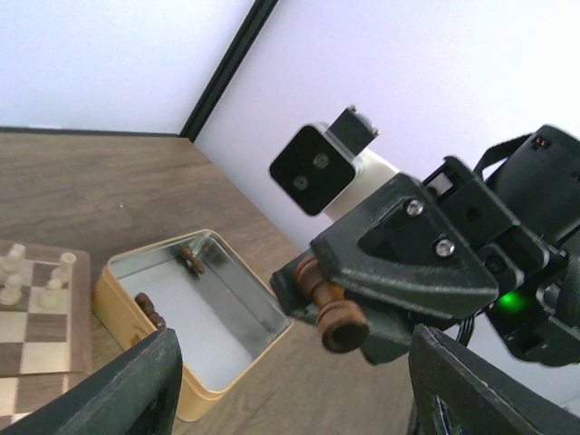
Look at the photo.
I want the one farther from the camera, pixel (314, 206) or pixel (17, 72).
pixel (17, 72)
Looking at this photo, what's the depth of pixel (517, 333)?
20.3 cm
In this picture, how far from the camera is pixel (411, 378)?
9.2 cm
quick q: pixel (23, 24) under 20 cm from the cam?
no
Using depth, how far is pixel (517, 333) from pixel (169, 317)?
36.4 cm
